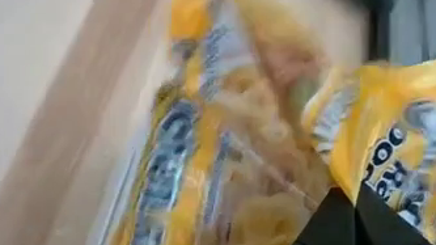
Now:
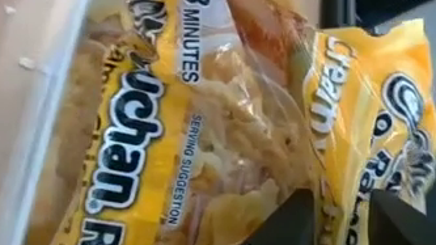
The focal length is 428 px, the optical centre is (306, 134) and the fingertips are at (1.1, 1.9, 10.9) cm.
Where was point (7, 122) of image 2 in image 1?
[93, 196]
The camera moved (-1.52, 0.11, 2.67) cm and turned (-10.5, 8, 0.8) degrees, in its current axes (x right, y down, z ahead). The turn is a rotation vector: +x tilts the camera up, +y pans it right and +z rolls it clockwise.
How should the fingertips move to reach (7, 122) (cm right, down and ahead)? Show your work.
In image 1: (93, 196)
Lens distortion: small
Without the rotation = (93, 196) rotated by (10.5, -8, -0.8) degrees = (16, 123)
Disparity in x = 16 - 7 = 9 px, too small to triangulate
Depth by eye: about 17.1 cm
Right of the camera: about -12.1 cm
Down from the camera: about -0.5 cm
Offset = (right, down, depth) - fingertips = (-12.1, -0.5, 17.1) - (1.1, 1.9, 10.9) = (-13.2, -2.4, 6.2) cm
Between the fingers? no
